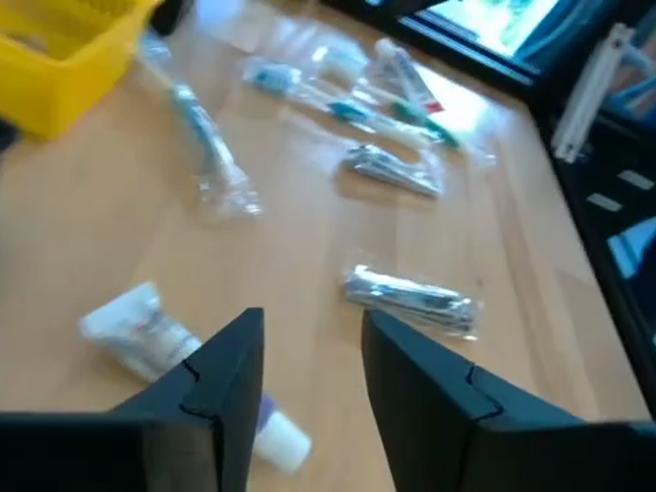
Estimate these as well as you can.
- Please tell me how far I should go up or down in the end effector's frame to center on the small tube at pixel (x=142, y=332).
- Down: 3.3 centimeters.
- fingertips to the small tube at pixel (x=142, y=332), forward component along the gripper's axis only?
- 5.3 centimeters.
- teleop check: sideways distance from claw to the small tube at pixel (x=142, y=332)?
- Left: 6.0 centimeters.
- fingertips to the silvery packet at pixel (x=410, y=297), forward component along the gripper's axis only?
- 13.2 centimeters.
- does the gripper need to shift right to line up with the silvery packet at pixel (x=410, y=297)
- Yes.
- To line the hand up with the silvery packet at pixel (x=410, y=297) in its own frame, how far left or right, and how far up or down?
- Right: 6.9 centimeters; down: 5.6 centimeters.
